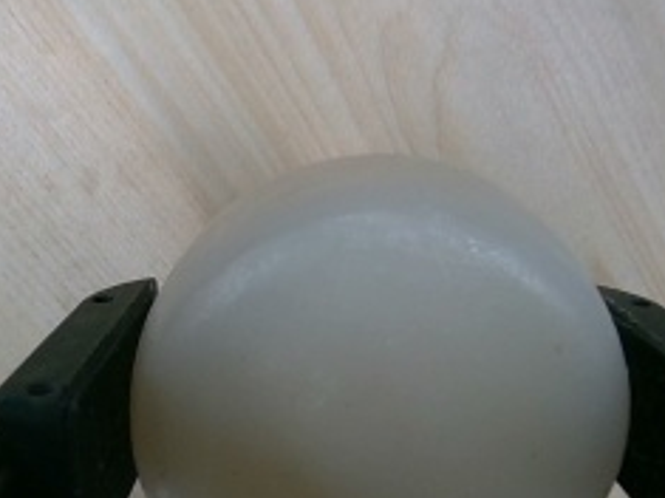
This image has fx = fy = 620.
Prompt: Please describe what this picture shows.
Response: A smooth, rounded, off-white object is positioned between two dark gripper fingers, with a pale wood-grained surface behind it.

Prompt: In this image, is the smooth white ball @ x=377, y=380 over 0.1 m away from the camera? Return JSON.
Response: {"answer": false}

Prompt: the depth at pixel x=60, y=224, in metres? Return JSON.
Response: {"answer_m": 0.138}

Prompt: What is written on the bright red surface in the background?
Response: The background surface is not bright red but pale with a wood grain, and no writing is visible on it.

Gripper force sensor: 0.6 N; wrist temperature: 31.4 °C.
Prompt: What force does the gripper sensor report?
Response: 0.6 N.

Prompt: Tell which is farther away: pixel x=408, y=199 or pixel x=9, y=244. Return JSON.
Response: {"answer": "pixel x=9, y=244"}

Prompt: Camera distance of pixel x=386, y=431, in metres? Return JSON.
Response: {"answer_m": 0.073}

